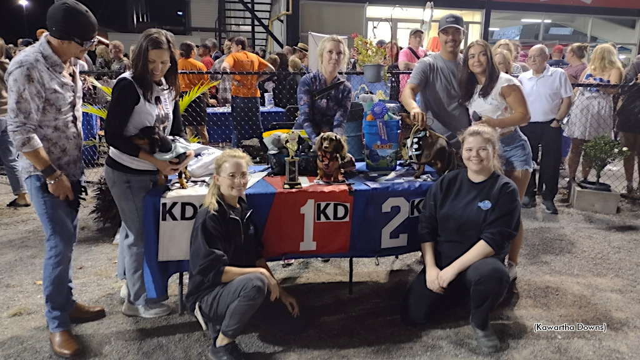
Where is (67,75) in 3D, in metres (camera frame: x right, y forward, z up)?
(-1.16, 2.13, 0.48)

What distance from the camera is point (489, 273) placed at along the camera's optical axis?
7.48 feet

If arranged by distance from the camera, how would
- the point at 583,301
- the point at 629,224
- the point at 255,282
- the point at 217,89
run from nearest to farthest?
the point at 255,282 < the point at 583,301 < the point at 629,224 < the point at 217,89

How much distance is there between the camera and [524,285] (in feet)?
10.2

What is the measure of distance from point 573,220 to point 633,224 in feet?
1.80

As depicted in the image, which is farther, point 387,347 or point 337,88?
point 337,88

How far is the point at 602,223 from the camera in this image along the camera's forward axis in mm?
4516

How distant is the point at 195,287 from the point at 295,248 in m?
0.59

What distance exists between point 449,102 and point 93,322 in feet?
7.90

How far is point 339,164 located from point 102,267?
197 cm

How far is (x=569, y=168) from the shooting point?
5.58 metres

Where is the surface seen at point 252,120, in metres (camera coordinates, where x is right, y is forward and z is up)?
(-0.85, 5.82, 0.74)

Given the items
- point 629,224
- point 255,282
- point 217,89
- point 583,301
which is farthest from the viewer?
point 217,89

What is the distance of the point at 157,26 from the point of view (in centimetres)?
1773

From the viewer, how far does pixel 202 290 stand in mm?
2180

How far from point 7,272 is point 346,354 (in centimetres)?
251

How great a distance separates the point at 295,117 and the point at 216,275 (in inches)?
120

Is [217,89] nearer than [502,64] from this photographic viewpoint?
No

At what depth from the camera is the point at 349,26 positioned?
11.8m

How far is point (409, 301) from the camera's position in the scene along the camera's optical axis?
2.56 metres

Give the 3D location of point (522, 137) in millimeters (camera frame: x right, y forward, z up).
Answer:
(1256, 2881, 265)

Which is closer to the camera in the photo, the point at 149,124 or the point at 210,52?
the point at 149,124

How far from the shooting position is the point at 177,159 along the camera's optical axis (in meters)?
2.32
